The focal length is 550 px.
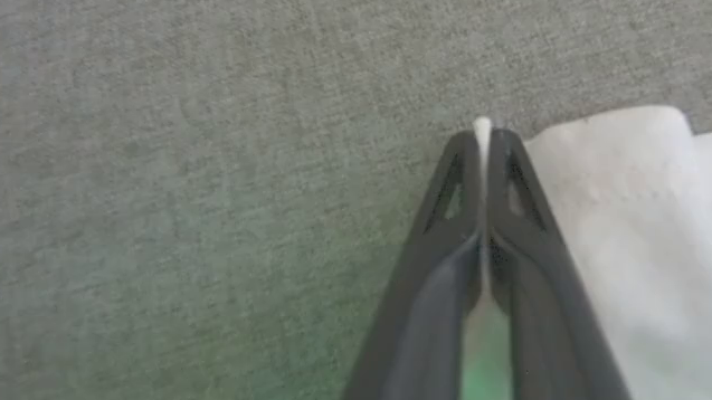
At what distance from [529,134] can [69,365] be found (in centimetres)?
9.2

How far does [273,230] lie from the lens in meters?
0.105

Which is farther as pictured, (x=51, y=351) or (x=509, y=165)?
(x=51, y=351)

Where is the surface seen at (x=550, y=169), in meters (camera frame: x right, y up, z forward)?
(0.036, 0.005, 0.098)

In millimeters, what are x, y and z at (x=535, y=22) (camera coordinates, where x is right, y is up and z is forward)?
(34, 34, 98)

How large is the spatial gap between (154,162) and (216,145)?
12 millimetres

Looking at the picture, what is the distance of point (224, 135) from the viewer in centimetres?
10.8

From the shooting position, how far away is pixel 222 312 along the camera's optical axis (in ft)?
0.349

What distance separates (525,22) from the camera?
0.099m

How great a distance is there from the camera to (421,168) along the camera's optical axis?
0.331 ft

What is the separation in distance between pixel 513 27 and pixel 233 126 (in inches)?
2.23

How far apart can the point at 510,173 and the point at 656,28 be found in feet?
0.142

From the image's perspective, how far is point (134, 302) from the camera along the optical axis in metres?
0.109

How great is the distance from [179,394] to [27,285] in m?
0.034

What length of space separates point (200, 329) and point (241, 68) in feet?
0.156

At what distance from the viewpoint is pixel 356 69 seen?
104 millimetres

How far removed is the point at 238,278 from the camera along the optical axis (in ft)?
0.348

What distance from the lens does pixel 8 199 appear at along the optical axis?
11.4 cm

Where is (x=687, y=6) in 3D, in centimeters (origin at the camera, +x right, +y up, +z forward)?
(6.5, 3.8, 9.3)
